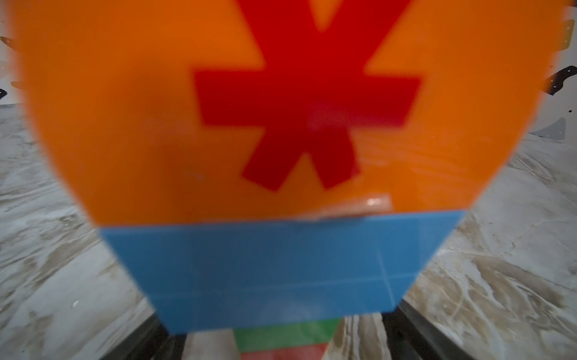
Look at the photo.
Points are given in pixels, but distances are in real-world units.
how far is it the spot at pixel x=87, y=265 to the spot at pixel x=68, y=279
1 centimetre.
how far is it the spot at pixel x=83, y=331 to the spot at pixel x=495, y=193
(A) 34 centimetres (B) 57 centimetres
A
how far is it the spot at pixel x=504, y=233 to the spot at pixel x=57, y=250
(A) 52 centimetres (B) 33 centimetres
B
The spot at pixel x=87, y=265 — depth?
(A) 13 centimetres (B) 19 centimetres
A
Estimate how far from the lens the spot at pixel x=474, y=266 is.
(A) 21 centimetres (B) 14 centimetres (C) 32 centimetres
B
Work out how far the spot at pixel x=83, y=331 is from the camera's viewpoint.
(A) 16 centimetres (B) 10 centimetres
B
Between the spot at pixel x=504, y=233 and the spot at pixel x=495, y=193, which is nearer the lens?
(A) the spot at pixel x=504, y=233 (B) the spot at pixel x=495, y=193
A
